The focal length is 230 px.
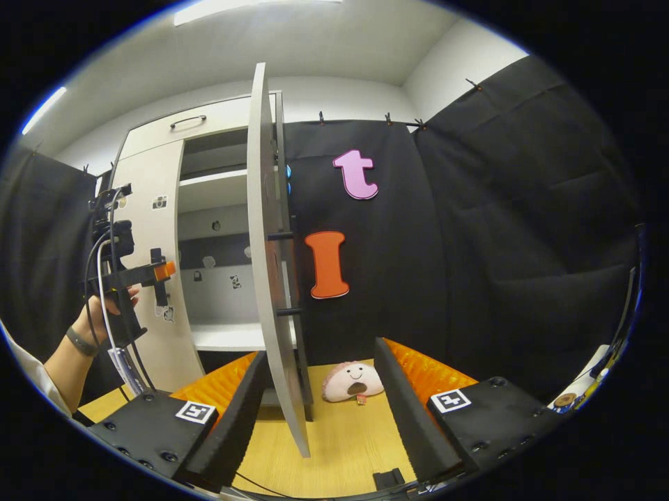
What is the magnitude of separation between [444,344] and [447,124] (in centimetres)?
141.4

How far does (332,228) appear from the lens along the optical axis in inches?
41.24

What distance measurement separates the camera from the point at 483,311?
2.839ft

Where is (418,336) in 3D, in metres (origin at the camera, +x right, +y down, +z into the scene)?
(0.455, 0.508, 1.044)

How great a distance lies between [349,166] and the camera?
43.41 inches

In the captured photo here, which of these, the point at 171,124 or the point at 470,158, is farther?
the point at 470,158

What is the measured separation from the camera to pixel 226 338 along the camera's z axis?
0.534 m

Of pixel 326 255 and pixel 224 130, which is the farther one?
pixel 326 255

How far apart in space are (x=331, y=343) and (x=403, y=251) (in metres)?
0.619

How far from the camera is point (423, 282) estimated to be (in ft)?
3.528

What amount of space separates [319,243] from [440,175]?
32.63 inches

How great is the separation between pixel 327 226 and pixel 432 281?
63.1 cm

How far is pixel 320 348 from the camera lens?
978 millimetres

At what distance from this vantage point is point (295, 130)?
110.2 centimetres

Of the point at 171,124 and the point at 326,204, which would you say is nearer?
the point at 171,124

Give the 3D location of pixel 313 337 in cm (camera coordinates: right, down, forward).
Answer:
(-9.4, 46.4, 97.8)

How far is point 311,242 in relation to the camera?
39.94 inches
